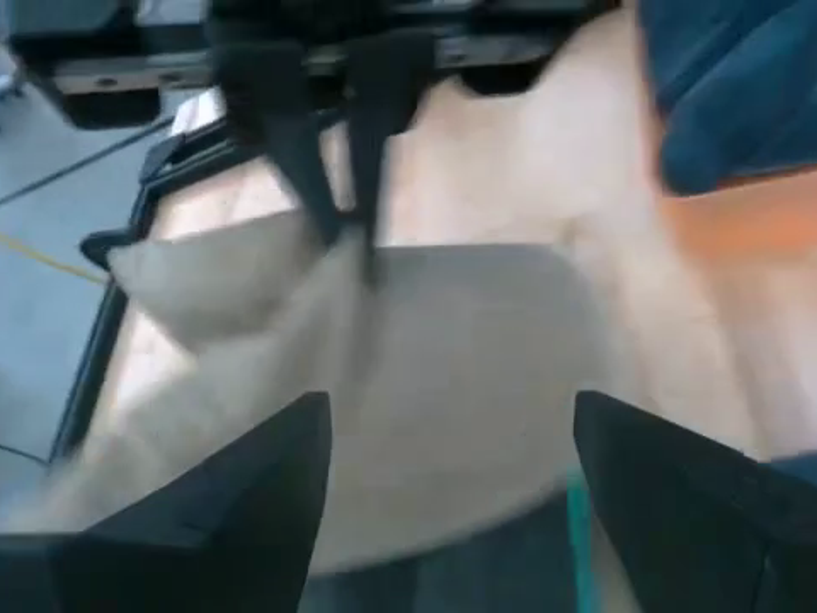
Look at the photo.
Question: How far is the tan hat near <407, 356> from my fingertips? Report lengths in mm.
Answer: Approximately 71 mm.

